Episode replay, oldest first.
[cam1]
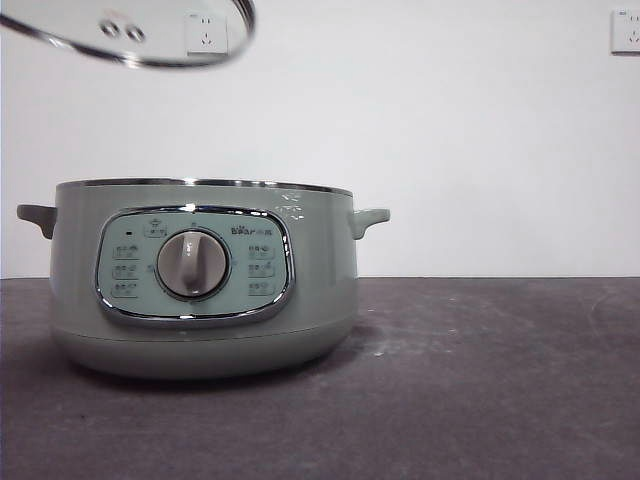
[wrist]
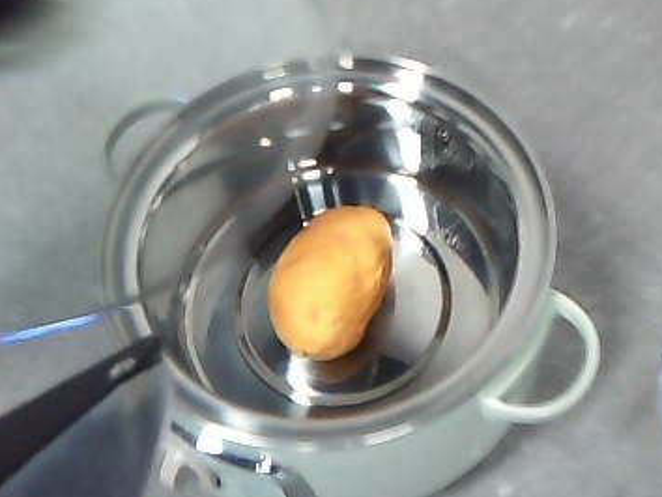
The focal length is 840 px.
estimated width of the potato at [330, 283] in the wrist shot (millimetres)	63
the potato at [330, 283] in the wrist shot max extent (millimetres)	93
